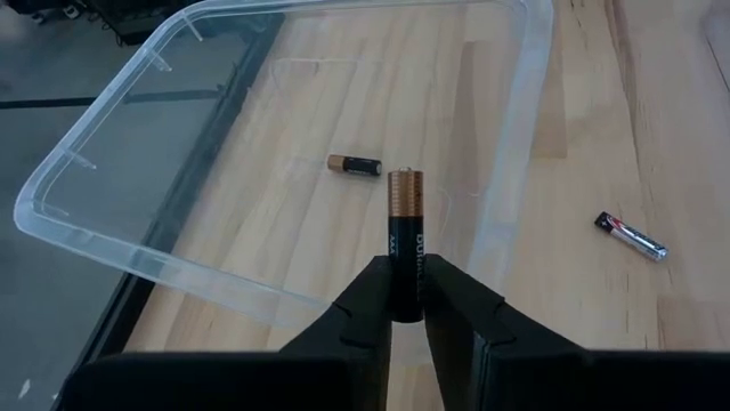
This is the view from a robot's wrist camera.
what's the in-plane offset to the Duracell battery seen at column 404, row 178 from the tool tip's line 0.000 m to the right; 0.028 m up
